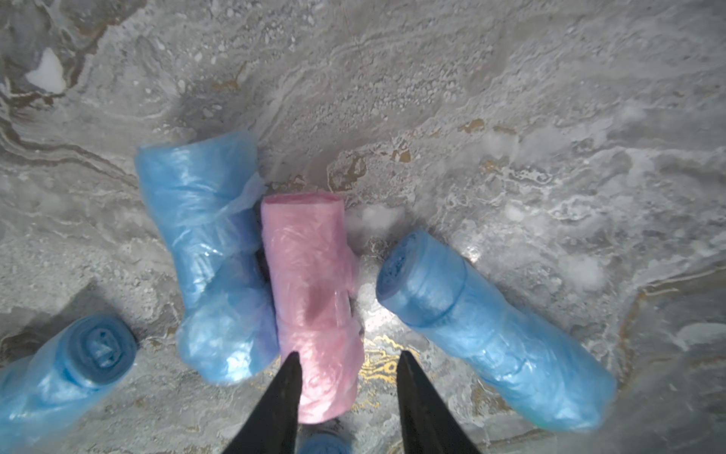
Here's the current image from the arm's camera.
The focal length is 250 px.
Query: For this image, determine the depth of the surface at (276, 201). No need to be exact.
Result: 4 inches
Query: Please report the distance between the lens and the surface at (68, 20). No need to be exact.
Result: 5 inches
Query: checking depth order, the surface at (473, 411) or the surface at (459, 19) nearer the camera?
Result: the surface at (459, 19)
